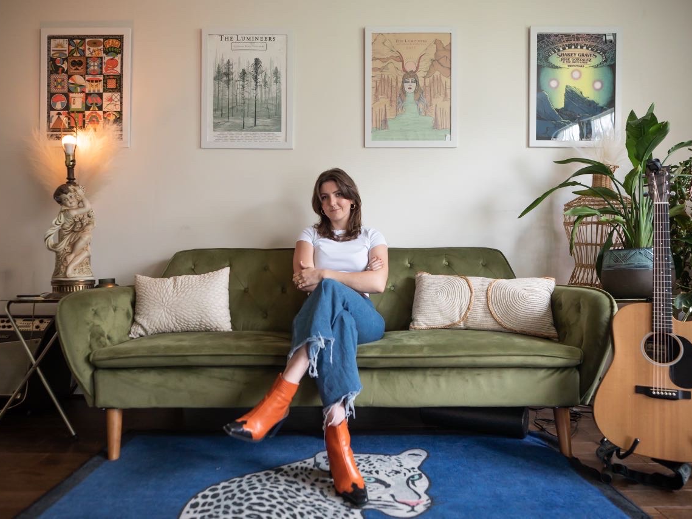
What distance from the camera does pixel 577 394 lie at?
1717 mm

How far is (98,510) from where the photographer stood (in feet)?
4.48

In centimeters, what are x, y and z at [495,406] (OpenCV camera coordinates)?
(60, 59, 184)

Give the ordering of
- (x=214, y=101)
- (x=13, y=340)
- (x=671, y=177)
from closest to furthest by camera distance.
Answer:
(x=671, y=177)
(x=13, y=340)
(x=214, y=101)

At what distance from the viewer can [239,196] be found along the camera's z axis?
2.69 metres

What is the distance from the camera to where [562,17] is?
269 cm

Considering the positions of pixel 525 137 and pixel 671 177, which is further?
pixel 525 137

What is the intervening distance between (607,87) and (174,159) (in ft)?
8.39

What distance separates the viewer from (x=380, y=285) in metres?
2.01

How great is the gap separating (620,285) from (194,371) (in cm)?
182

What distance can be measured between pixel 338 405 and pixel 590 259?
1.78 metres

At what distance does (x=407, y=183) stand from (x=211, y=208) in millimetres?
1154

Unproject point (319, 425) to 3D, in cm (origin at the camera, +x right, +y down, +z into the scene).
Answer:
(-12, 77, 213)

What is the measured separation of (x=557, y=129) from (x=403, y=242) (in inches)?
43.5

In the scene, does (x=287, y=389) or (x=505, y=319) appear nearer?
(x=287, y=389)

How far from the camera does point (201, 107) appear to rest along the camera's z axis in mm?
2669

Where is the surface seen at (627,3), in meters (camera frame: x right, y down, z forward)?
(1.64, -1.49, 2.70)

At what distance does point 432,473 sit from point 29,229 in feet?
8.48

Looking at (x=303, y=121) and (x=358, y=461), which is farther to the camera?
(x=303, y=121)

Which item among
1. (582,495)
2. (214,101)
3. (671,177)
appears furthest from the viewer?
(214,101)

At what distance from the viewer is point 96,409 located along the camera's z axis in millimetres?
2395

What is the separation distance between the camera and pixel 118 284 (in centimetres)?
270

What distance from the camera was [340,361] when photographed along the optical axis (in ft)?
5.09
